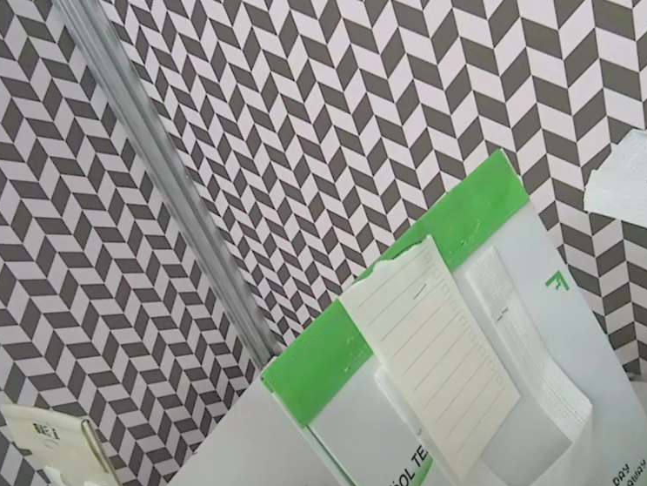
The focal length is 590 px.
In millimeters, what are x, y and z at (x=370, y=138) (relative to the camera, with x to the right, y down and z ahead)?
(47, -86, 551)

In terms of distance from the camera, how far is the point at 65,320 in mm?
626

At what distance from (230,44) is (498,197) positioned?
34.4cm

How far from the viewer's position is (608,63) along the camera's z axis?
411mm

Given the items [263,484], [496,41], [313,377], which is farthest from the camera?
[263,484]

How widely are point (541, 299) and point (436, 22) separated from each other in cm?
22.4

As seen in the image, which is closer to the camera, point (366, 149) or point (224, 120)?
point (366, 149)

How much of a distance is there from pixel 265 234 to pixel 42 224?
239 millimetres

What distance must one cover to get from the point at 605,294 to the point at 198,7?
1.460ft

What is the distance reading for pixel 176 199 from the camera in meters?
0.71

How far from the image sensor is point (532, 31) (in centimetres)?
42.8

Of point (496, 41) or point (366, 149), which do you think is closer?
point (496, 41)

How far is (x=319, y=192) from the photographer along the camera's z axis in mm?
621

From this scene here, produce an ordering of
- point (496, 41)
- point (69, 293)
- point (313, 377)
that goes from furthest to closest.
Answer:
point (69, 293) > point (496, 41) > point (313, 377)

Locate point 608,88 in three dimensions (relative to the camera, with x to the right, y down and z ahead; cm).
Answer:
(20.0, -9.9, 41.8)

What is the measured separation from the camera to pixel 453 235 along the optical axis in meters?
0.32

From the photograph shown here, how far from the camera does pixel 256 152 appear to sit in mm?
641

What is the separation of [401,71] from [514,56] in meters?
0.09

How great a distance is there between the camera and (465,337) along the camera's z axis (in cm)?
31.6

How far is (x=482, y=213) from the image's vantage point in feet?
1.10

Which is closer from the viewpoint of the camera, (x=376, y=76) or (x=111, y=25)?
(x=376, y=76)

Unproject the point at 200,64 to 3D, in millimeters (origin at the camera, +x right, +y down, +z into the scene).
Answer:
(-121, -164, 620)

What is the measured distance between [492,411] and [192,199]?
49.7 cm
